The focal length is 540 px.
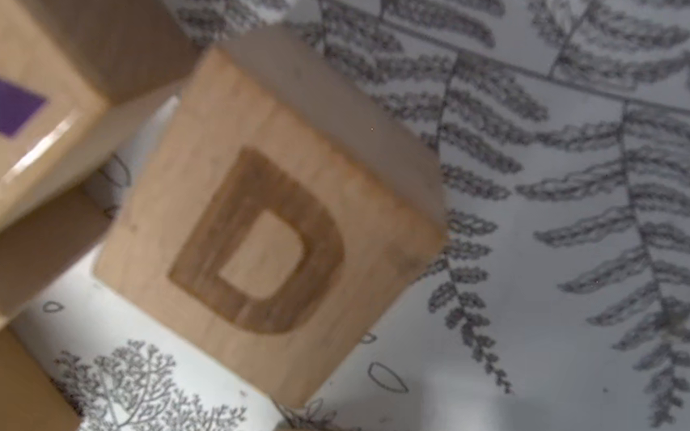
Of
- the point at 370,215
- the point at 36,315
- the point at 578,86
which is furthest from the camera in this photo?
the point at 36,315

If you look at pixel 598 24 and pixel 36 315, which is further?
pixel 36 315

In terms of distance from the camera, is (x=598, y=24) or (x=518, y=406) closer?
(x=598, y=24)

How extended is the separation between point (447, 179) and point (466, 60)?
0.016m

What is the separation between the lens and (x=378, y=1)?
0.077 metres

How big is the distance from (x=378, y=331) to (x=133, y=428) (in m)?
0.056

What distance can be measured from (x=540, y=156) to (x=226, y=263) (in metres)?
0.049

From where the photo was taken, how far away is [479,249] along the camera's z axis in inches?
3.46

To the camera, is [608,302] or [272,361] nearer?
[272,361]

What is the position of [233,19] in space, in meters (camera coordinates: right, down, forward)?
(-0.016, -0.025, 0.080)

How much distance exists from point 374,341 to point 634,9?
6.1cm

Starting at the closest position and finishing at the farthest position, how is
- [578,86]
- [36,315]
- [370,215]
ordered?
1. [370,215]
2. [578,86]
3. [36,315]

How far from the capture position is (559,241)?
0.282 ft

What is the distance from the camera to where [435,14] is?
0.077 metres

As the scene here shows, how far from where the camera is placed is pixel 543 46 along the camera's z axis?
77mm

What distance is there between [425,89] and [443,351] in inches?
1.68

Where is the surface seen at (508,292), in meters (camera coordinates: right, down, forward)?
(0.028, 0.012, 0.090)

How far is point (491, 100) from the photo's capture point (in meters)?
0.080

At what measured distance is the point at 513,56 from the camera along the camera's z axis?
3.07 inches

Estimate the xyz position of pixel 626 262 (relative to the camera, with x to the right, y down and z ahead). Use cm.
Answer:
(4.5, 0.7, 8.6)

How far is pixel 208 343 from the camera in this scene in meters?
0.064

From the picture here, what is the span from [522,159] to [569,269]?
0.064 feet

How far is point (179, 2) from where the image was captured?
0.080 metres
